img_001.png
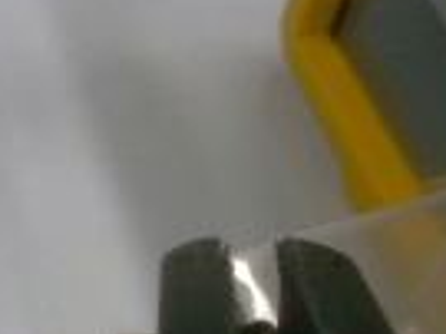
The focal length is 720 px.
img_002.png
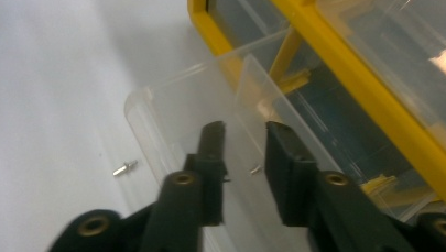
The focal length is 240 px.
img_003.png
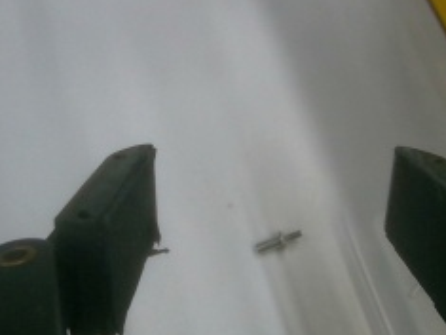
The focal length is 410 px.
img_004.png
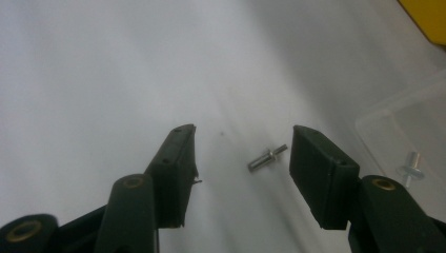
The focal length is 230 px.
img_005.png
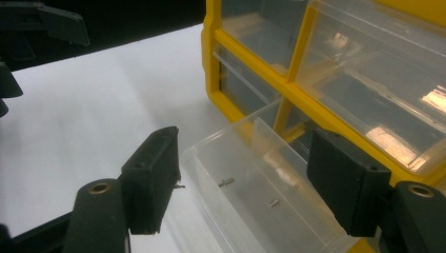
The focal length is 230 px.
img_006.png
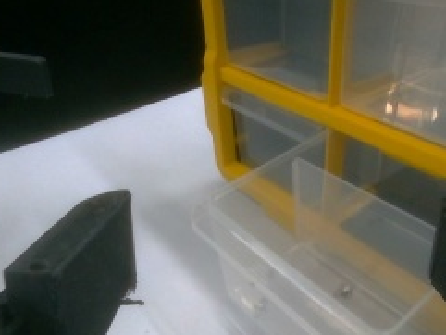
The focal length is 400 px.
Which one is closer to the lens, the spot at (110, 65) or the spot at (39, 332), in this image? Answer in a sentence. Between the spot at (110, 65) and the spot at (39, 332), the lens is nearest to the spot at (39, 332).
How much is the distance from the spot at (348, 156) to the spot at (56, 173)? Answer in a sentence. The spot at (348, 156) and the spot at (56, 173) are 0.328 m apart.
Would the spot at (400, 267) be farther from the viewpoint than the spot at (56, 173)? no
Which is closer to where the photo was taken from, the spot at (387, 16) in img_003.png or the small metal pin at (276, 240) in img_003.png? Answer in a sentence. Looking at the spot at (387, 16) in img_003.png and the small metal pin at (276, 240) in img_003.png, what sits nearer the lens is the small metal pin at (276, 240) in img_003.png.
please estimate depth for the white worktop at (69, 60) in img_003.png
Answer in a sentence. The distance from the camera to the white worktop at (69, 60) in img_003.png is 0.209 m.
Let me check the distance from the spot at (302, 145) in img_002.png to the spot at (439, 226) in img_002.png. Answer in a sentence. Measured point to point, the spot at (302, 145) in img_002.png and the spot at (439, 226) in img_002.png are 0.040 m apart.
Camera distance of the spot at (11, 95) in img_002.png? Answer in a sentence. The spot at (11, 95) in img_002.png lies at roughly 0.219 m from the camera.
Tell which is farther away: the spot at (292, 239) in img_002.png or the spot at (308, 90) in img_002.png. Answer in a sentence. As for the spot at (292, 239) in img_002.png and the spot at (308, 90) in img_002.png, the farther away is the spot at (308, 90) in img_002.png.
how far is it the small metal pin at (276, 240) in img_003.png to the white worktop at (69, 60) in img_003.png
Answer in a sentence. The segment joining the small metal pin at (276, 240) in img_003.png and the white worktop at (69, 60) in img_003.png has a length of 0.136 m.
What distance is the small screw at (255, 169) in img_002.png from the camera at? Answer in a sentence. The small screw at (255, 169) in img_002.png lies at roughly 0.216 m from the camera.
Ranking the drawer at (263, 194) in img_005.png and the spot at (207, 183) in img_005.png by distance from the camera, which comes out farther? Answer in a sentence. Between the drawer at (263, 194) in img_005.png and the spot at (207, 183) in img_005.png, the greater distance from the camera belongs to the drawer at (263, 194) in img_005.png.
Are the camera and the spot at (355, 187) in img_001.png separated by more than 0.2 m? yes
